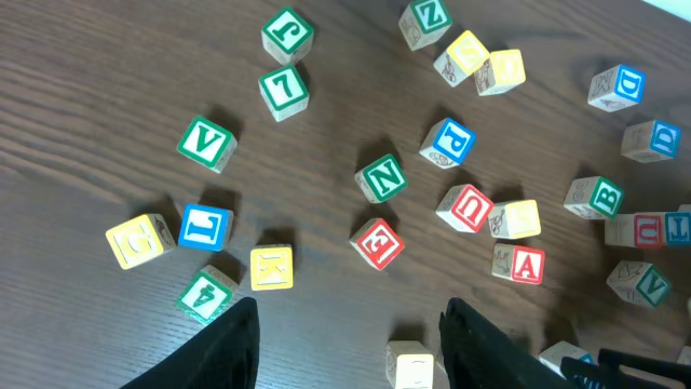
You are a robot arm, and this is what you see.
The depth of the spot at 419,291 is 30.9 centimetres.
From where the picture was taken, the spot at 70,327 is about 26.1 centimetres away.
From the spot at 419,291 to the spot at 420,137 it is 13.7 centimetres.
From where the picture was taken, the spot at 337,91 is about 30.7 centimetres away.
